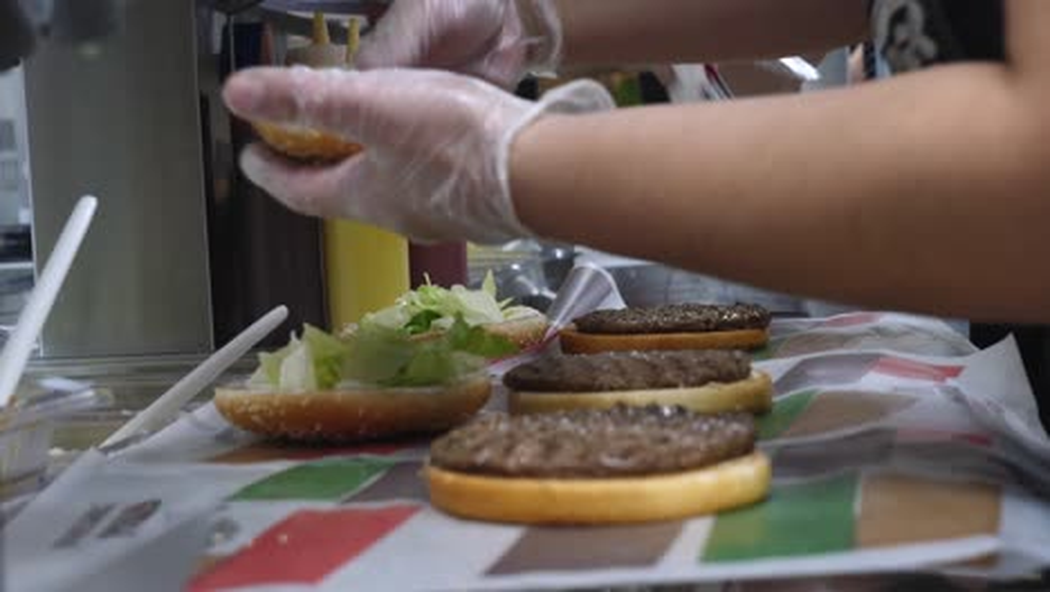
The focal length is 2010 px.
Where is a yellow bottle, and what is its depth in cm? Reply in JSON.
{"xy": [362, 256], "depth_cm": 130.2}
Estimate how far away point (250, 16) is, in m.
1.313
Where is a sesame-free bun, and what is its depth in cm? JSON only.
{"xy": [600, 494], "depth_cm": 69.1}
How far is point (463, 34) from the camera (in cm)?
104.3
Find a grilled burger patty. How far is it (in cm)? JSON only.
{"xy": [595, 442], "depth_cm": 72.3}
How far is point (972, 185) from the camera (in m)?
0.662
